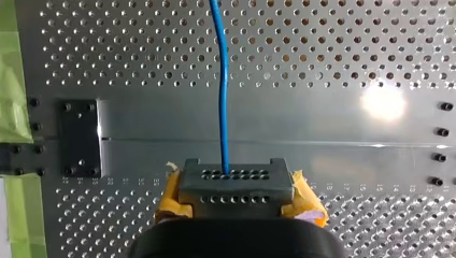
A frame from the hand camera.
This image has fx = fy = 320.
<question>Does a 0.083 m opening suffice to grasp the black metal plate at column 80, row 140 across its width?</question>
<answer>yes</answer>
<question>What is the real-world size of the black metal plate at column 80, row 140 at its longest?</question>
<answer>0.097 m</answer>
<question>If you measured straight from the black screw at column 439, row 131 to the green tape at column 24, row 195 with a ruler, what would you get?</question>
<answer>0.528 m</answer>
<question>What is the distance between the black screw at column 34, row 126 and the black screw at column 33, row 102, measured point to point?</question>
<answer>0.030 m</answer>
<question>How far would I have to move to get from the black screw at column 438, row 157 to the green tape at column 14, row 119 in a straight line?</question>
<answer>0.523 m</answer>
